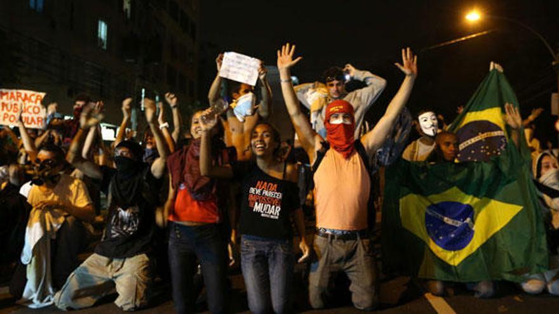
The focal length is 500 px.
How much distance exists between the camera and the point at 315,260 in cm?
492

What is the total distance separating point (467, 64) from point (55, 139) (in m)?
27.6

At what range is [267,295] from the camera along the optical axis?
4.67 meters

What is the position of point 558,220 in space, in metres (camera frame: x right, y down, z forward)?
(3.11, 0.71, 5.63)

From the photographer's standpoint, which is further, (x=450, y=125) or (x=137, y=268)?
(x=450, y=125)

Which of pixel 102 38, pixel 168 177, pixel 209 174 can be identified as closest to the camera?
pixel 209 174

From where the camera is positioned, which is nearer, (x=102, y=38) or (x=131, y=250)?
(x=131, y=250)

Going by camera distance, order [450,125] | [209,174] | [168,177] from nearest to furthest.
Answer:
1. [209,174]
2. [168,177]
3. [450,125]

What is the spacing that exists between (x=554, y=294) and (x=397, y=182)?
203 cm

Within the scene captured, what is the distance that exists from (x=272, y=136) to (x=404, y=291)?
2.45 meters

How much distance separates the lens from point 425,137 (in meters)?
6.87

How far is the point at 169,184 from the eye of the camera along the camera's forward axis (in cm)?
544

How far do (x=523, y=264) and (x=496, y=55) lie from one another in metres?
27.5

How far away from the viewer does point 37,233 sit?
524cm

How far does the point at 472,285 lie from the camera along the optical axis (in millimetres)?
5551

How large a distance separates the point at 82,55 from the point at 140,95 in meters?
5.84

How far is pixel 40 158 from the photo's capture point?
17.3 feet

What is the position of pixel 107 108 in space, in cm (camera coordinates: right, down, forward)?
(-949, -266, 2777)

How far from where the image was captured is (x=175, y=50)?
47156mm

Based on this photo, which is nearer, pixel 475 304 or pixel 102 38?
pixel 475 304

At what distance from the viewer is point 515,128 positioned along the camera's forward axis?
5.66 meters

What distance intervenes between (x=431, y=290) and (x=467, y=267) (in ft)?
1.53

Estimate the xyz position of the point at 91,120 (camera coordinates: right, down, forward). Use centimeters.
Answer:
(-207, -41, 558)
